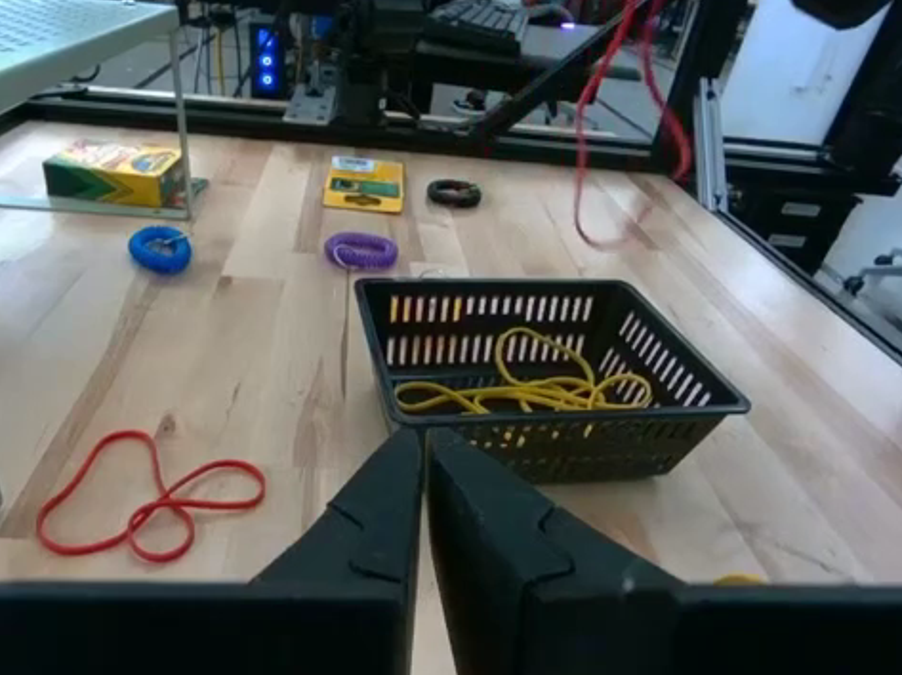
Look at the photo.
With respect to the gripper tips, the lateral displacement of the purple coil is 0.8 in left.
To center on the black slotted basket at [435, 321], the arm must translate right.
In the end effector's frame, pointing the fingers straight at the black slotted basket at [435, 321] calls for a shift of 1.0 in right and 1.9 in down.
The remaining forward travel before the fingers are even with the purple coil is 14.3 in.
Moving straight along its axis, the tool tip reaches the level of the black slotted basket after 8.8 in.
